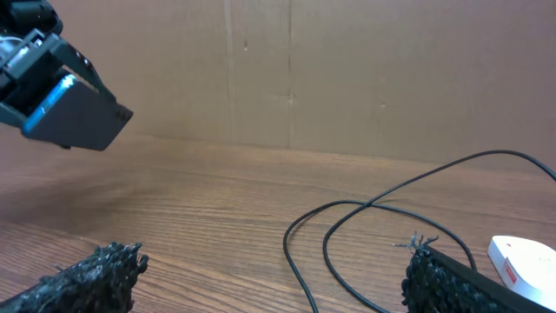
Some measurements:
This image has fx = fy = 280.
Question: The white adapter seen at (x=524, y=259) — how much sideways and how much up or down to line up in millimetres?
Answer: right by 267mm, down by 156mm

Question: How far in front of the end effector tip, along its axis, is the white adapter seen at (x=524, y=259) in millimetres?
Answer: 158mm

